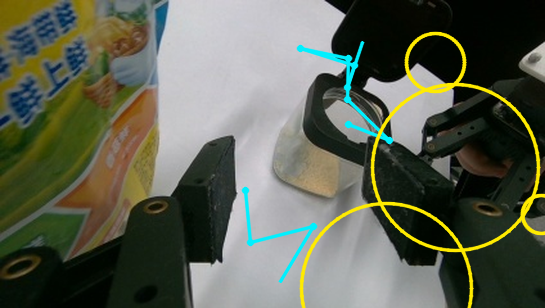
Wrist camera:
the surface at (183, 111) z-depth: 26.5 cm
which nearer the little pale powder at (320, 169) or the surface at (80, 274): the surface at (80, 274)
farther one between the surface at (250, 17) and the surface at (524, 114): the surface at (250, 17)
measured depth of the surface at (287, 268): 22.4 cm
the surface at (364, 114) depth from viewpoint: 24.2 cm
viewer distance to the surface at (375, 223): 28.1 cm
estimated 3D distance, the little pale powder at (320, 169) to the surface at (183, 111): 13.9 cm
